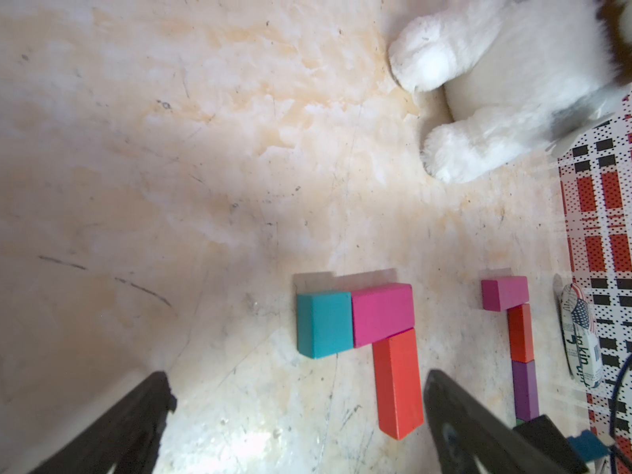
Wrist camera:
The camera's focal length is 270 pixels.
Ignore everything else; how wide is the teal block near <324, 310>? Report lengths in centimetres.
3.1 centimetres.
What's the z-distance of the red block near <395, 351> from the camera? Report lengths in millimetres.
172 millimetres.
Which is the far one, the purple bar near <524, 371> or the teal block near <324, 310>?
The purple bar.
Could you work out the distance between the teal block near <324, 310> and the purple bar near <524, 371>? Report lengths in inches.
12.1 inches.
